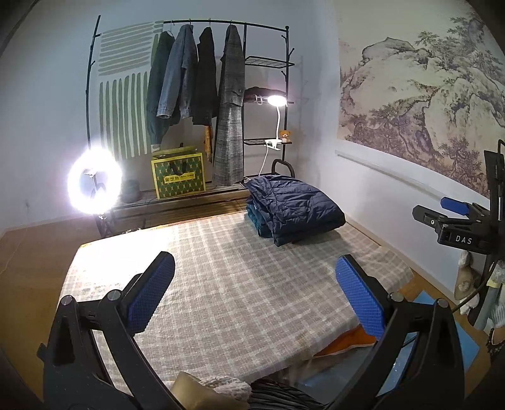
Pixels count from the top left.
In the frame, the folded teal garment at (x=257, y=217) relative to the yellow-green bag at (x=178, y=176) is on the right.
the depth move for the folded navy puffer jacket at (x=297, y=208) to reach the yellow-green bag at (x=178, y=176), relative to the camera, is farther
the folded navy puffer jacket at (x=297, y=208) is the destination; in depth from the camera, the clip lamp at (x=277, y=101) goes closer
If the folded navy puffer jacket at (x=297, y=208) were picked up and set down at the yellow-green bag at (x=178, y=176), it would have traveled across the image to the left.
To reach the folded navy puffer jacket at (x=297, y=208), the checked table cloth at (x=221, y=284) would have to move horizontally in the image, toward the right.
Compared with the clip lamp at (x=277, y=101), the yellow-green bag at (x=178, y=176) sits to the left in the photo.
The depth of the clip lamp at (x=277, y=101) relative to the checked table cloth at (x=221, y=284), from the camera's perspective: farther.
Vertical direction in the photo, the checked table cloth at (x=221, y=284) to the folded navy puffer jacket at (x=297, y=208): up.
